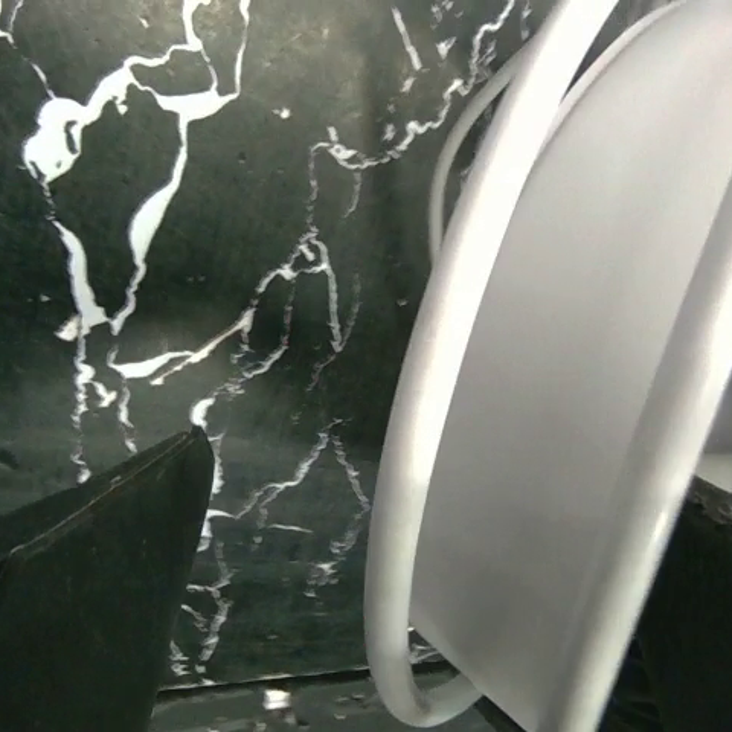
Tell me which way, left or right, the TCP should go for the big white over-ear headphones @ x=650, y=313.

right

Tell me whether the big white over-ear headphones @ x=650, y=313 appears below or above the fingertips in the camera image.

above

